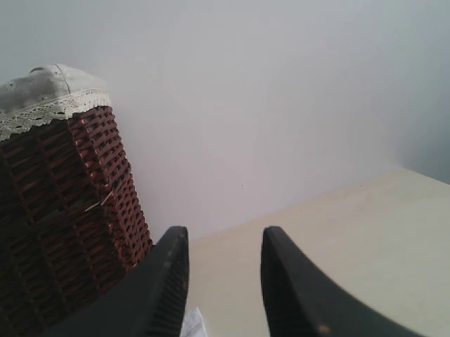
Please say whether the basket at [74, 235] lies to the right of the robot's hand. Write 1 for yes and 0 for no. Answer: 0
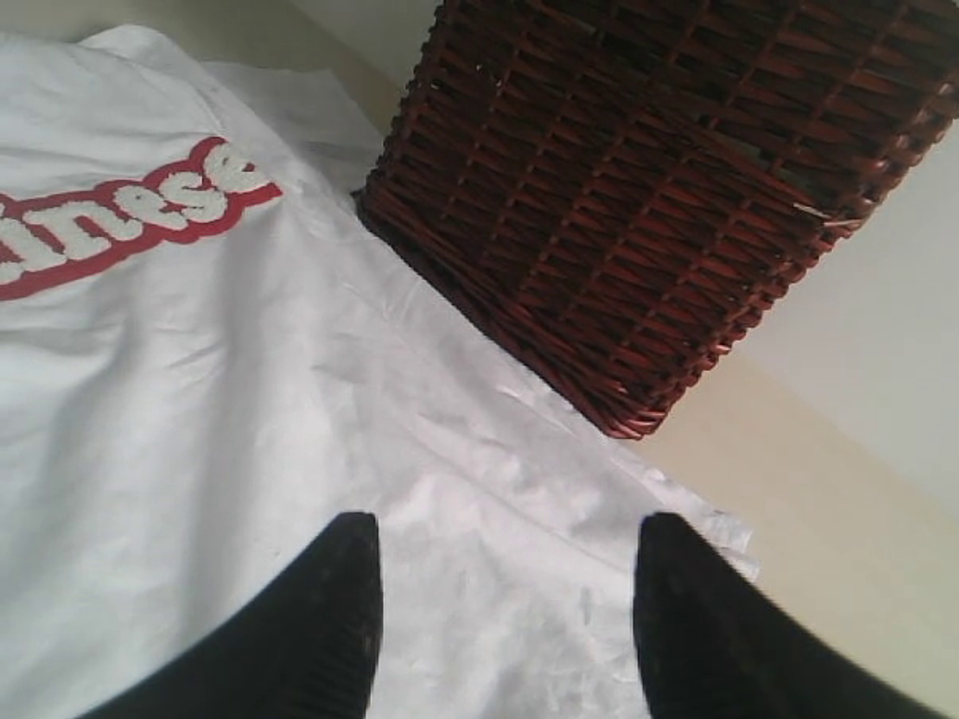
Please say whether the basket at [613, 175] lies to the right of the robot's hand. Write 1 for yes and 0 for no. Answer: 1
